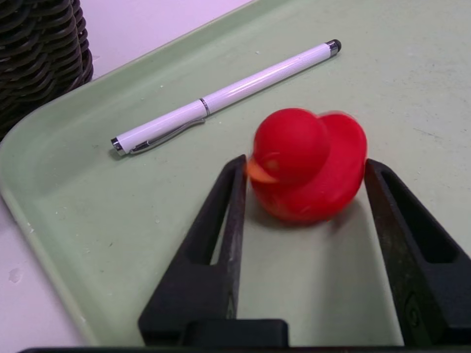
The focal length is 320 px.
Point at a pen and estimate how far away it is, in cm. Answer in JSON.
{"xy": [143, 138], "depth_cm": 15.9}
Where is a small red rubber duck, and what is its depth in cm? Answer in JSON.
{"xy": [309, 156], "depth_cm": 11.8}
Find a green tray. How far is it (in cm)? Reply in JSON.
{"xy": [424, 71], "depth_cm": 18.1}
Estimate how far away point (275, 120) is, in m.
0.119
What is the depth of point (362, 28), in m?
0.199
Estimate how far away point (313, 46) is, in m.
0.193
